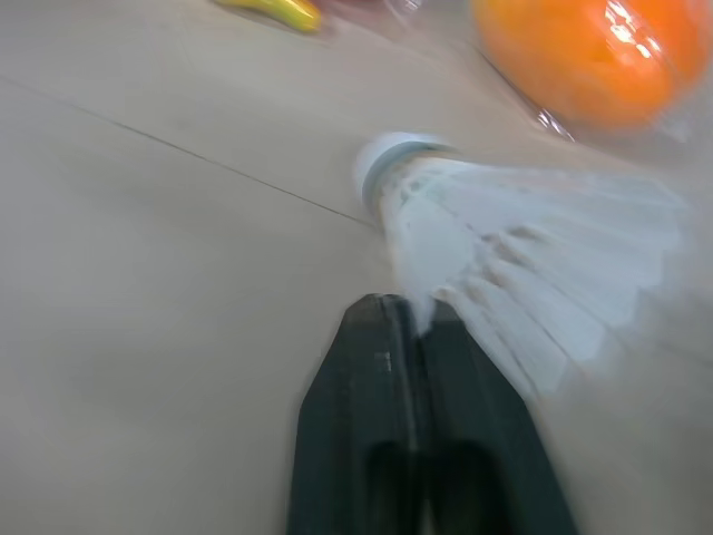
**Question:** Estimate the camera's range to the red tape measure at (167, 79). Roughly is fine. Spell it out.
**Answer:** Not in view.

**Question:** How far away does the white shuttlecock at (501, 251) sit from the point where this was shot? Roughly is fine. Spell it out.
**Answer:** Eleven centimetres.

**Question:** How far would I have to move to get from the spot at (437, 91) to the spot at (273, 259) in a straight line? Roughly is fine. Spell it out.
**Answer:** Ten centimetres.

